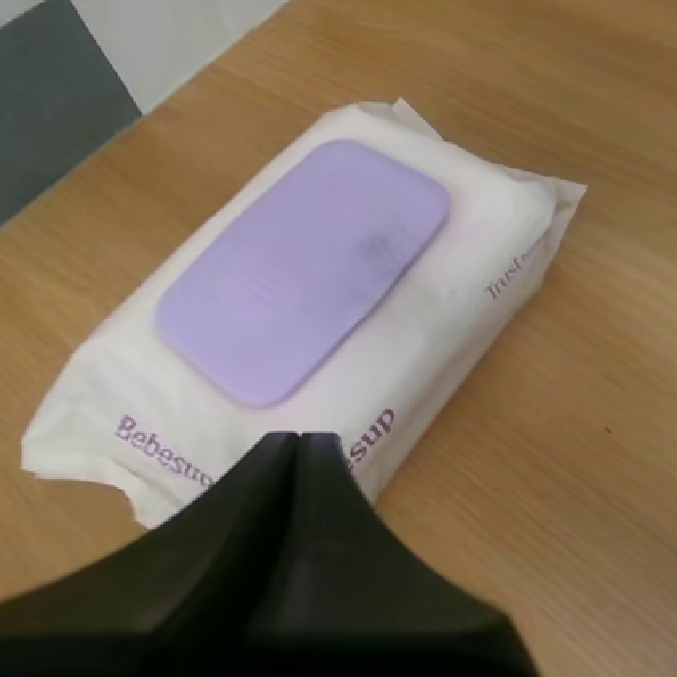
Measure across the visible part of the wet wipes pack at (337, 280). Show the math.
Physical size ≈ 18.6 cm
Edge pixels: (147, 525), (445, 142)
Size in pixels = sqrt((445 - 147)^2 + (525 - 142)^2) = 485 px
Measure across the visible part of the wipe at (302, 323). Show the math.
Physical size ≈ 18.6 cm
Edge pixels: (147, 525), (444, 141)
Size in pixels = sqrt((444 - 147)^2 + (525 - 141)^2) = 485 px
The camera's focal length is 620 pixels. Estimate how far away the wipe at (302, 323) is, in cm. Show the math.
Distance = focal length * physical size / size in pixels = 620 * 18.6 / 485 = 23.8 cm
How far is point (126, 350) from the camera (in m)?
0.23
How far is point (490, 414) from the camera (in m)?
0.27
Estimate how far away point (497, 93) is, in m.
0.36
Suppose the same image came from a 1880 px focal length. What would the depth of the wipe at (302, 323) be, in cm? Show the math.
Distance = focal length * physical size / size in pixels = 1880 * 18.6 / 485 = 72.1 cm
